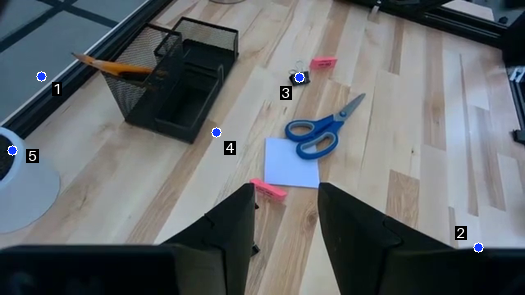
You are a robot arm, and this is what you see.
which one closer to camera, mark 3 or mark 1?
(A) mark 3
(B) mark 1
(A)
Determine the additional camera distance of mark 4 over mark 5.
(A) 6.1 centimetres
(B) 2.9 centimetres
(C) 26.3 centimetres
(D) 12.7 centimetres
(D)
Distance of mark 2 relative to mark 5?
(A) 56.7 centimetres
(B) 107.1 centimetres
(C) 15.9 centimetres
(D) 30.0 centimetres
(A)
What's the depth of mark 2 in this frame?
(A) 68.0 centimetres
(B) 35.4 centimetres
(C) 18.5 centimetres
(B)
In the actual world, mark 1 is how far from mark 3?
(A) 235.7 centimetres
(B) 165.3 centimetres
(B)
